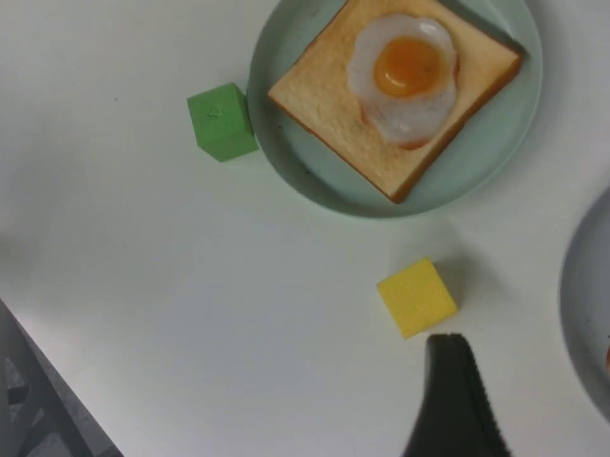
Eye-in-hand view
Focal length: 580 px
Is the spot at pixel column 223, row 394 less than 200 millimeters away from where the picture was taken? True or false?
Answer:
False.
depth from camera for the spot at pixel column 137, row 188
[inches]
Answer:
Approx. 16.8 inches.
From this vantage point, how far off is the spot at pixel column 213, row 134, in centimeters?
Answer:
Approx. 37.7 centimeters.
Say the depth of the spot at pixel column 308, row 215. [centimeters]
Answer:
Approx. 38.5 centimeters.
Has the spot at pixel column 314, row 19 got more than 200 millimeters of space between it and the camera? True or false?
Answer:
True.
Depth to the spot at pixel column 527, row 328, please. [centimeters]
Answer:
Approx. 33.4 centimeters.
